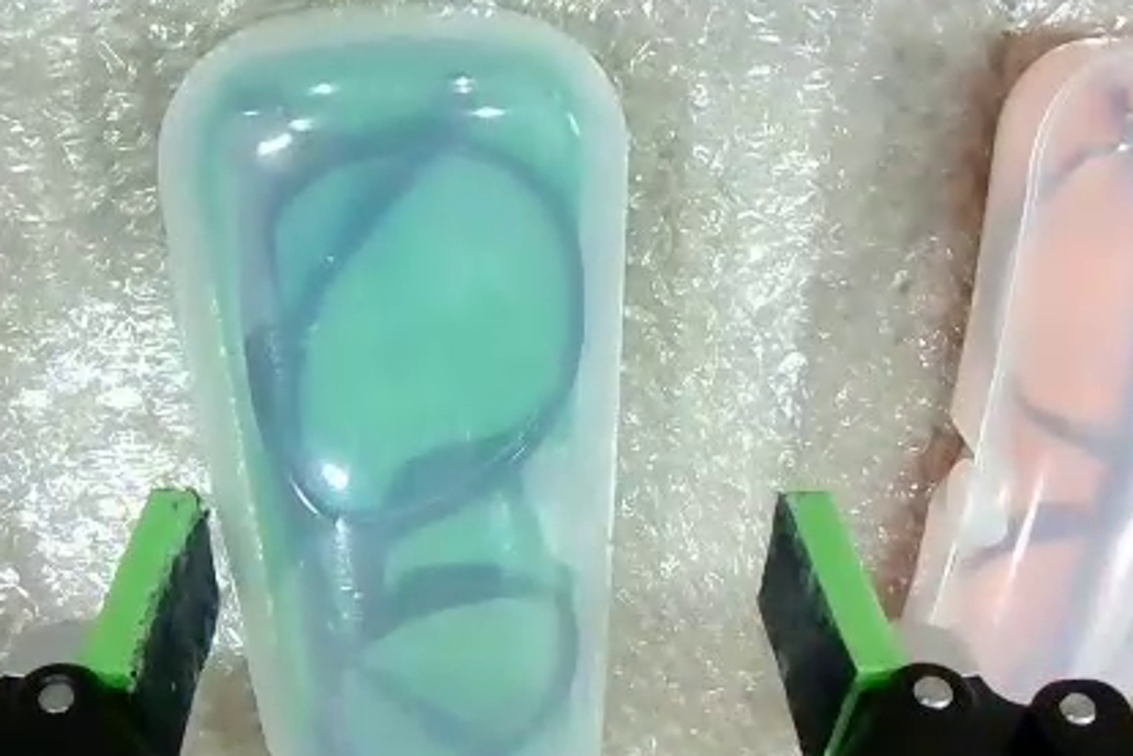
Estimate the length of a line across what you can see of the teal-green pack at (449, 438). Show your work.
Actual span ≈ 6.9 cm
Edge pixels: (203, 438), (615, 438)
Span in the image = 615 − 203 = 412 px
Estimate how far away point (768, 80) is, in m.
0.15
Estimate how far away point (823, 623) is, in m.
0.11
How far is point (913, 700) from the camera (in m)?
0.09
